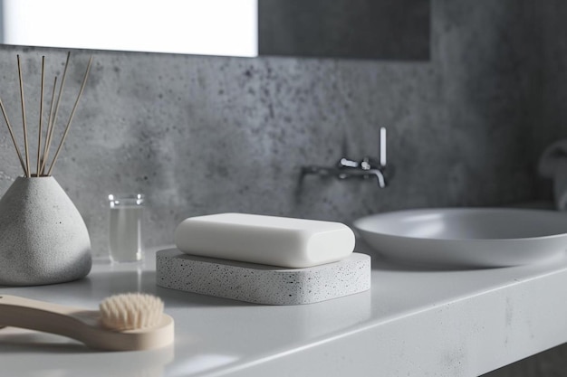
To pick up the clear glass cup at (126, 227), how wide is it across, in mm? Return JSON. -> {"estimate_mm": 24}
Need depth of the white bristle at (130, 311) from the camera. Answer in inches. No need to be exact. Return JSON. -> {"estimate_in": 28}
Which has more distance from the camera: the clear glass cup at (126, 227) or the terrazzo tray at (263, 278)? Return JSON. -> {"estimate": "clear glass cup"}
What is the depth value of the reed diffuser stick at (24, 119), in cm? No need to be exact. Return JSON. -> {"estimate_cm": 87}
